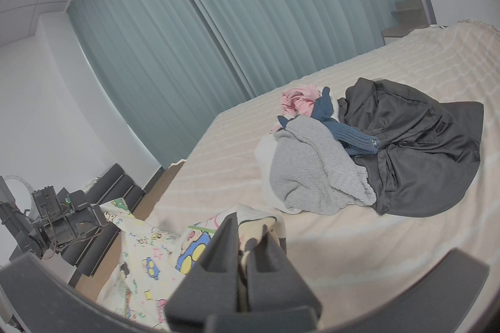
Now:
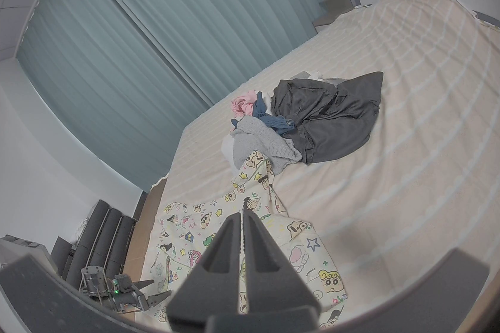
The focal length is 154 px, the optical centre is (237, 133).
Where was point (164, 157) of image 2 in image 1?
[191, 139]
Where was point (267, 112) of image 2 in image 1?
[334, 117]
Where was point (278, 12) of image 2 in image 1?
[347, 11]
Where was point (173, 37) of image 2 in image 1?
[227, 16]
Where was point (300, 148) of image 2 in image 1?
[376, 186]
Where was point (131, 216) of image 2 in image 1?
[142, 187]
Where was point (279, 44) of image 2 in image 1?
[342, 46]
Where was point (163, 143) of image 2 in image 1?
[193, 125]
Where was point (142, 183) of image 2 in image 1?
[162, 159]
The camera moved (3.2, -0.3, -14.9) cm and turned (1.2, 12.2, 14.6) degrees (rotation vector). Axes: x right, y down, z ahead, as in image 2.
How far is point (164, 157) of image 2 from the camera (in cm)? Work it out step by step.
Match in image 1: (191, 139)
Lens distortion: too large to triangulate
Depth ~ 182.6 cm
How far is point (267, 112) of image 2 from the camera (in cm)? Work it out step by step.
Match in image 1: (334, 117)
Lens distortion: too large to triangulate
Depth ~ 48.8 cm
